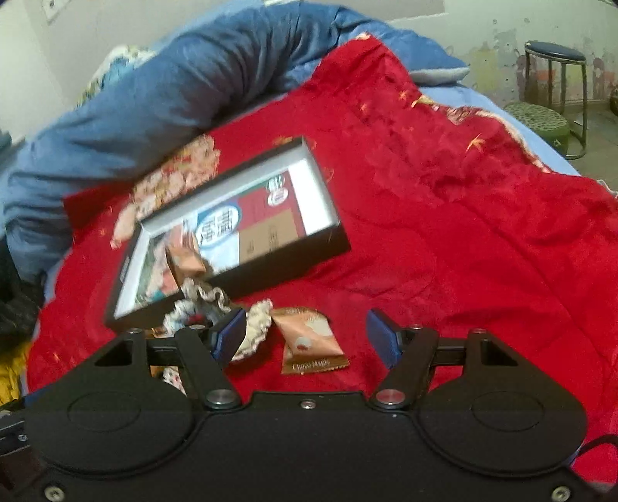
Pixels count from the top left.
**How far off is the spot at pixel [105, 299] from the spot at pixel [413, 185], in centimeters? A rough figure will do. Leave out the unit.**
50

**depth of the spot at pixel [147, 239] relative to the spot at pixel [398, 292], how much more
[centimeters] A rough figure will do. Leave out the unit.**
21

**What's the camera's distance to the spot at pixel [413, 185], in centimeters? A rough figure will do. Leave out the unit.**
32

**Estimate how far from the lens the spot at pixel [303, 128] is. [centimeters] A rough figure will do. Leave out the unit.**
51

